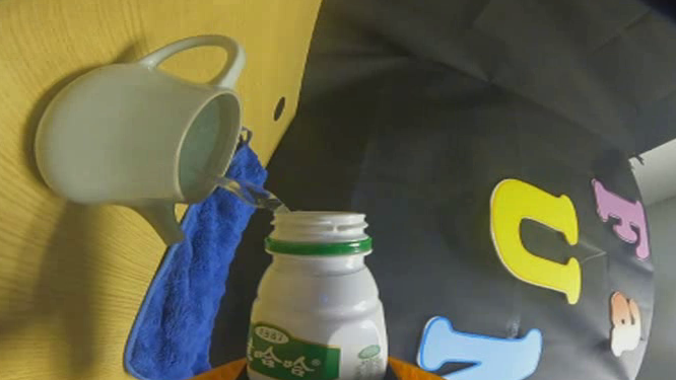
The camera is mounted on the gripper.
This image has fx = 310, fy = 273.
**How far is the spot at pixel column 528, row 150 from the spot at pixel column 513, row 95 (centimeters)?**
19.3

**How far is the spot at pixel column 504, row 175 from the spot at pixel column 320, row 193 (centimeters)?**
41.9

**How far is the spot at pixel column 389, row 74 from the spot at pixel column 495, row 92 (centimeters)?**
28.9

**Depth comparison between the spot at pixel column 320, row 193 and the spot at pixel column 389, row 74: which is farther?**
spot at pixel column 389, row 74

**Does the spot at pixel column 421, row 317 lie farther from the camera than the spot at pixel column 513, row 95? Return a boolean.**
false

**The spot at pixel column 495, row 92 — depth (centimeters)?**
67.3

**Are the camera and the spot at pixel column 528, row 150 less than 36 centimeters apart? Return a boolean.**
false

